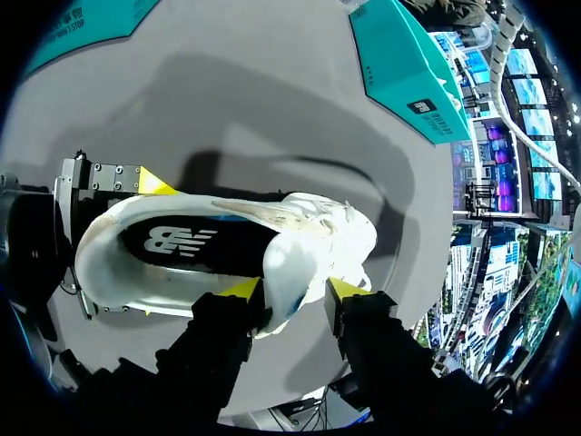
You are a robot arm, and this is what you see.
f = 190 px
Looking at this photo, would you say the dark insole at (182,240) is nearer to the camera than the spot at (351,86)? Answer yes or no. Yes.
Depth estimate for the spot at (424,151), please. 16.8 inches.
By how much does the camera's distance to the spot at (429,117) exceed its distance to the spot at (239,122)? 5.0 inches.
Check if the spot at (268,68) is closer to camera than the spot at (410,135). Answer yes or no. Yes.
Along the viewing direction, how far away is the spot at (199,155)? 6.9 inches.
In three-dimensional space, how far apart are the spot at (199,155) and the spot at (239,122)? 2.3 inches.
